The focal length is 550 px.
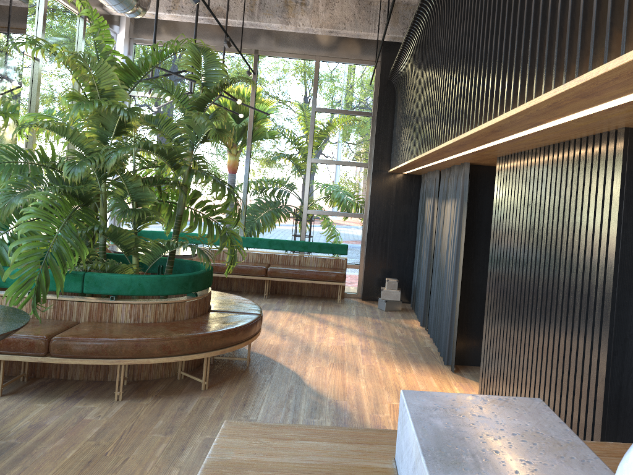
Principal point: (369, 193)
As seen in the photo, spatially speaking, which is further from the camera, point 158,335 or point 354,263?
point 354,263

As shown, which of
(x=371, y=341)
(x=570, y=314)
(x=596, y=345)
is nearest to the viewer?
(x=596, y=345)

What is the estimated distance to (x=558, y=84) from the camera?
2.04 meters

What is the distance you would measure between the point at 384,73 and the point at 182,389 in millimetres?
5748

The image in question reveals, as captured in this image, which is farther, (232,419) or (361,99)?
(361,99)

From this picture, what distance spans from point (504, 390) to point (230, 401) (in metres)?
2.02

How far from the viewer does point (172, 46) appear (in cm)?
558

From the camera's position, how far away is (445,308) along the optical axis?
5.76 metres

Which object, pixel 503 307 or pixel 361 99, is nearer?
pixel 503 307

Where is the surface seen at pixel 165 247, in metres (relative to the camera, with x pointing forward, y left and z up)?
(4.89, 1.81, -0.48)

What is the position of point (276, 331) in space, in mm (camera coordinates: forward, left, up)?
(6286, 1054, -1576)

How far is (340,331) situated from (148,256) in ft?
8.11

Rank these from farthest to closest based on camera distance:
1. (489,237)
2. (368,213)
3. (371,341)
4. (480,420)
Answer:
(368,213)
(371,341)
(489,237)
(480,420)

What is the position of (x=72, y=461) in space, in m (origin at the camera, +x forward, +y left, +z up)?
(3.08, 1.67, -1.51)

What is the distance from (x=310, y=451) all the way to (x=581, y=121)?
1.87 meters

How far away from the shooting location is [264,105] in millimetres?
8725

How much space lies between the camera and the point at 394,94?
8603 millimetres

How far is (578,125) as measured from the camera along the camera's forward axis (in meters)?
2.58

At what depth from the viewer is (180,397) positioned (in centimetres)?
413

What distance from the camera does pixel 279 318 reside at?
6903mm

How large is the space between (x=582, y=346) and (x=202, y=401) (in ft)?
9.11

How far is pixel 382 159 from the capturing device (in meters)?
8.59

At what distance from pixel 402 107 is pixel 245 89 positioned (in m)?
2.72
